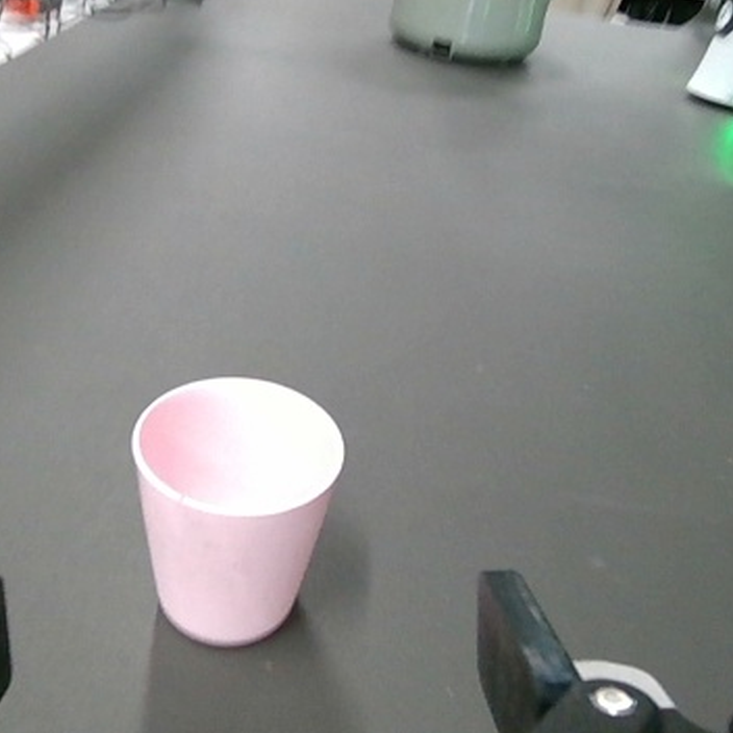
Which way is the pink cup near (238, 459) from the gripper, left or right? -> left
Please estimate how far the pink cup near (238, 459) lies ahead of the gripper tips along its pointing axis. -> 6.5 inches
